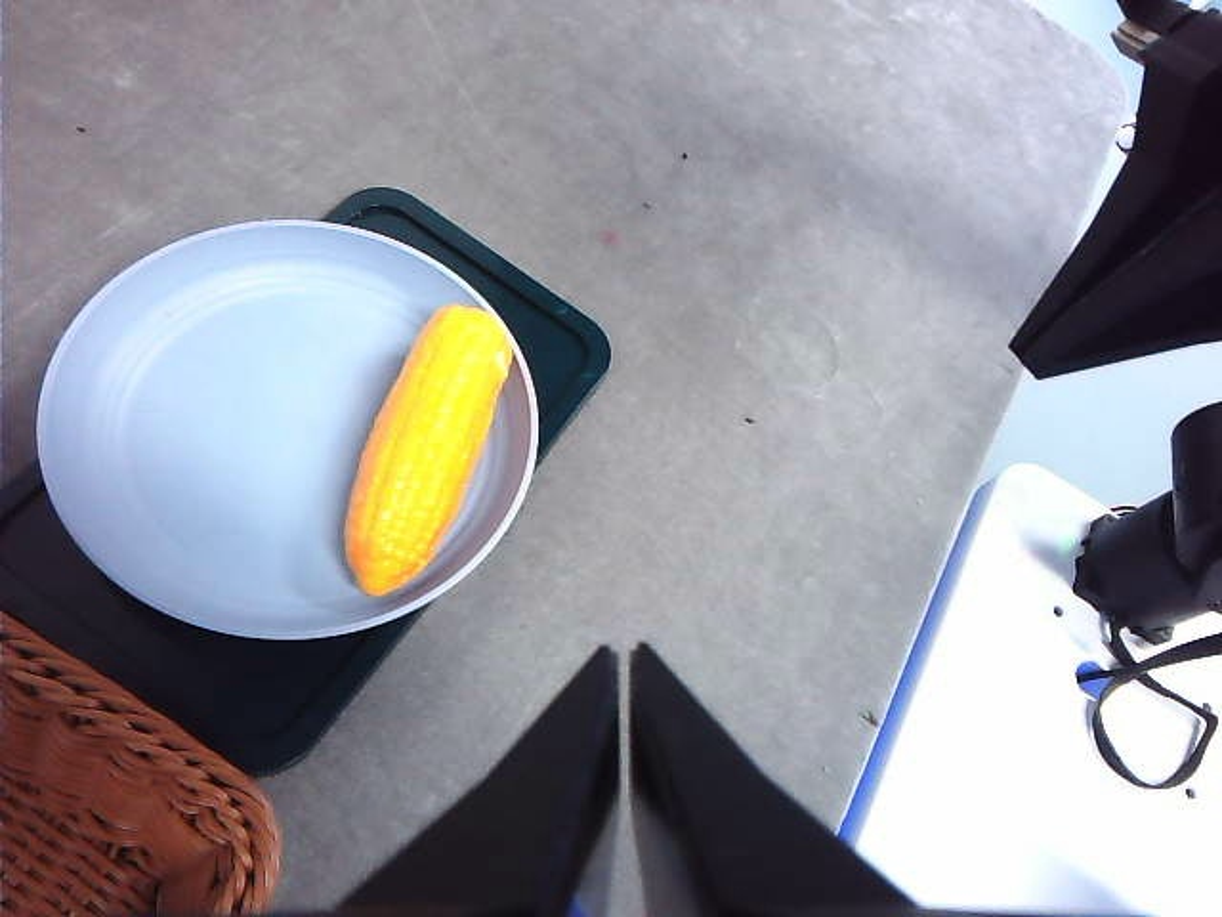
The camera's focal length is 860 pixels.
> What is the length of the corn at its widest or tallest, whichever is longer? Give it in mm. Roughly is fine.
I make the corn about 142 mm.
> Check whether the corn measures more than 100 mm from side to side.
No.
> What's the length of the vector from the plate at column 172, row 442 to the corn at column 426, row 446? Give it in mm. Roughly is fine.
About 112 mm, straight-line.
